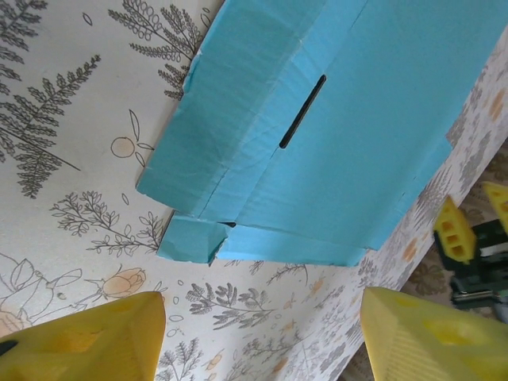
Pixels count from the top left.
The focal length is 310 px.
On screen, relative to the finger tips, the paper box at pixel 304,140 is higher.
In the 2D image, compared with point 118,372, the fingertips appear higher.
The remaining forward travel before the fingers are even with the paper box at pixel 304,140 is 9 centimeters.
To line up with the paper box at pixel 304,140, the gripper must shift right.
